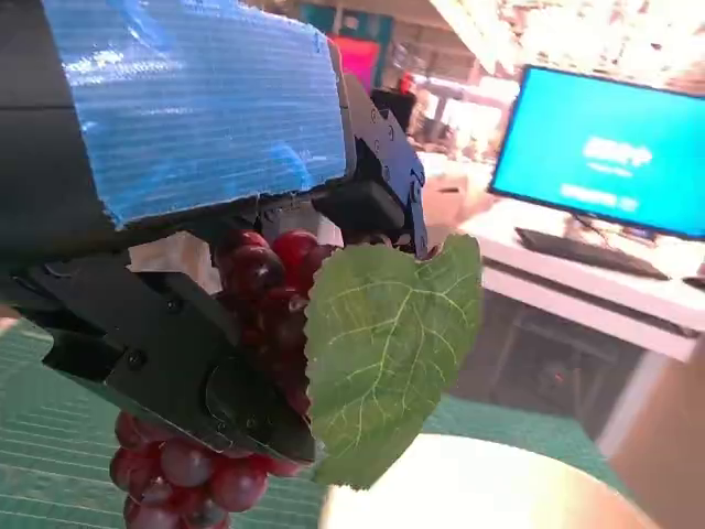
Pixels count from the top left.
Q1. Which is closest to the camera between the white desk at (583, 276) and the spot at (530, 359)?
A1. The white desk at (583, 276).

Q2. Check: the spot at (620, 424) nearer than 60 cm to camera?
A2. No.

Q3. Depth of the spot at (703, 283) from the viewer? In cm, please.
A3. 118.6 cm.

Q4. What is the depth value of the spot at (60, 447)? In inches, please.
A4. 11.8 in.

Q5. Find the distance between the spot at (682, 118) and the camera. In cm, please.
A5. 105.6 cm.

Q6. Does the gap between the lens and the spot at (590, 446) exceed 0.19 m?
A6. Yes.

